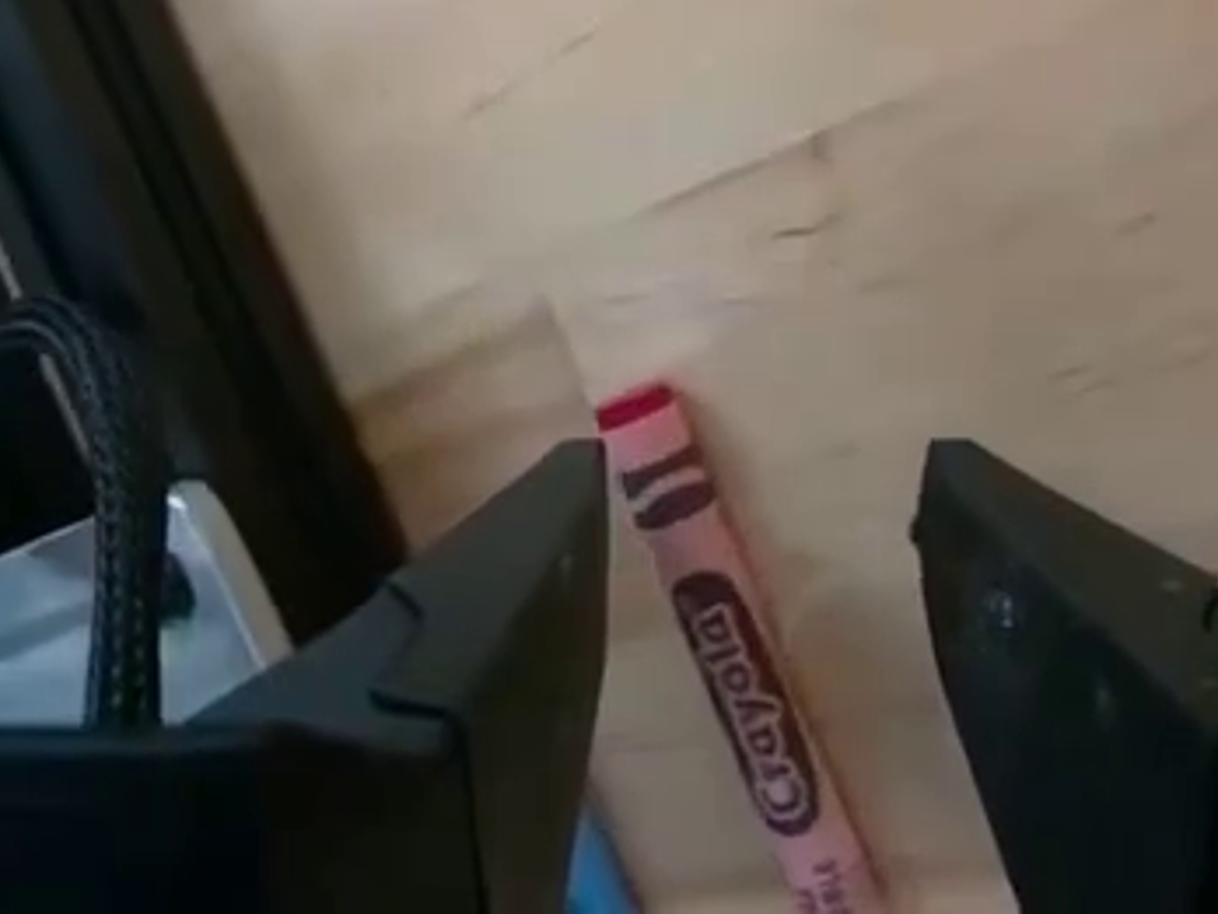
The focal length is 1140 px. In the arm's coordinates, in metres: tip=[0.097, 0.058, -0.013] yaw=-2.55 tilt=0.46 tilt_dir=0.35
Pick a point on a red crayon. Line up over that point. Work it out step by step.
Red crayon: pixel (726, 670)
Where the gripper would land: (782, 478)
Error right in the picture ≈ -0.005 m
Error up in the picture ≈ -0.022 m
Picture right, in the arm's axes = (cos(yaw), sin(yaw)) = (cos(-2.55), sin(-2.55)) = (-0.830, -0.558)
Picture up, in the arm's axes = (-sin(yaw), cos(yaw)) = (0.558, -0.830)
Move = error right · picture right + error up · picture up = -0.005 · (-0.830, -0.558) + (-0.022) · (0.558, -0.830) = (-0.008, 0.021) m
New position = tip + move = (0.097, 0.058) + (-0.008, 0.021) = (0.089, 0.079) m
Distance to move = √((-0.008)² + 0.021²) = 0.022 m
Lined up before the move (within 0.02 m)? 0.022 ≥ 0.02, so no
